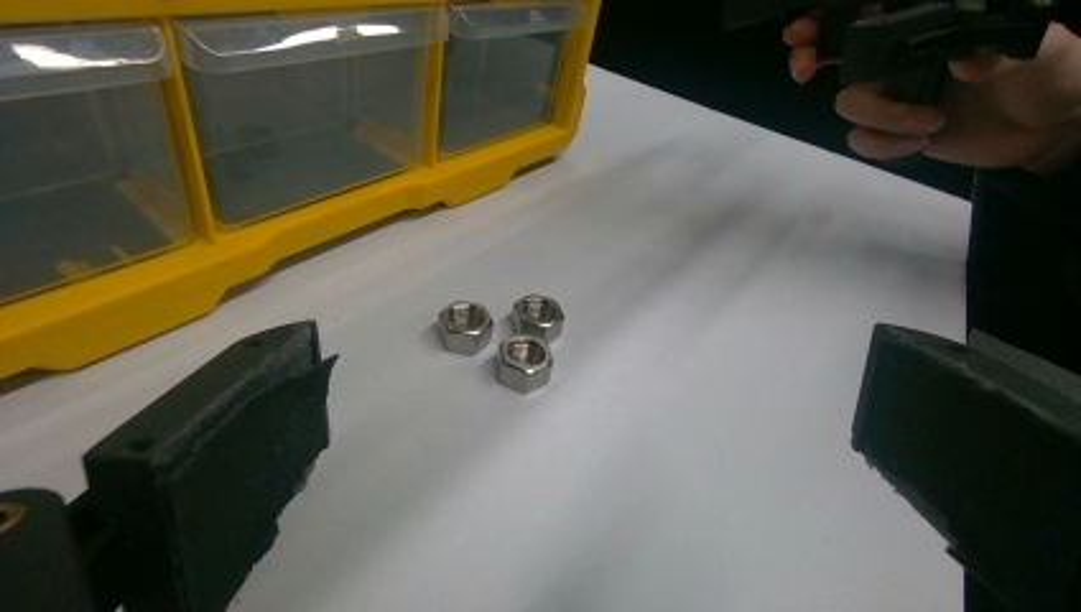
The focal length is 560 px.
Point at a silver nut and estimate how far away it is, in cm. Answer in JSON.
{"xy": [534, 312], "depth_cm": 25.1}
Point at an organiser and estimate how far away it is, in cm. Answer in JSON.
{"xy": [93, 192], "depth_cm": 18.1}
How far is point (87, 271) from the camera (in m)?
0.191
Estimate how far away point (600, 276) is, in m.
0.297
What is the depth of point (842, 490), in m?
0.215
